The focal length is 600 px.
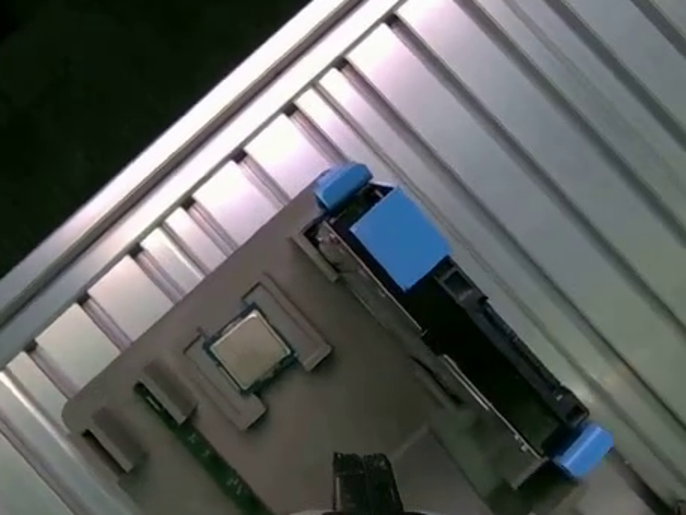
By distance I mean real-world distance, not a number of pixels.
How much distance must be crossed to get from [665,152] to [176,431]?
31.3cm

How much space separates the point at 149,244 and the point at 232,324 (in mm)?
68

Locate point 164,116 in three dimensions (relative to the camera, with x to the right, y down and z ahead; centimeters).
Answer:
(-34.2, -27.0, 112.0)

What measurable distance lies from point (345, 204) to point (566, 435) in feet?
0.32

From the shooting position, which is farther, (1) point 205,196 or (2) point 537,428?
(1) point 205,196

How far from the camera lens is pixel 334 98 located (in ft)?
1.11

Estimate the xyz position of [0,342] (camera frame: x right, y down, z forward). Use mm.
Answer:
(-191, 47, 326)

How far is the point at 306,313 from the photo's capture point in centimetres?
32.7

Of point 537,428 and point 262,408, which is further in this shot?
point 262,408

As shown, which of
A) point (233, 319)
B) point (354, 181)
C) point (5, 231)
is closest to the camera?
point (354, 181)

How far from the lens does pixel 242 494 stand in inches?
12.38

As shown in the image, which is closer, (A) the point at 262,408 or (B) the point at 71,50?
(A) the point at 262,408

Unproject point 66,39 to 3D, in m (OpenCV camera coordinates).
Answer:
(-0.532, -0.418, 1.106)

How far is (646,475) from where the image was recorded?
348 millimetres

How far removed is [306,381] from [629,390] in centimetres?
18.5

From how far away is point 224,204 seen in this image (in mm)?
334

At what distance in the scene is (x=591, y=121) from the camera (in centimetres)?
34.5

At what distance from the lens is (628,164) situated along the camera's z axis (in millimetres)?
346

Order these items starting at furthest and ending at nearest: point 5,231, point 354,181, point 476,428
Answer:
1. point 5,231
2. point 476,428
3. point 354,181

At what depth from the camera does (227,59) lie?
1.13m

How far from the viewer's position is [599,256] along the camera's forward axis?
0.34 meters

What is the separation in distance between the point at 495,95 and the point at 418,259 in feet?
0.65

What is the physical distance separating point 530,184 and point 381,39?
0.12 m
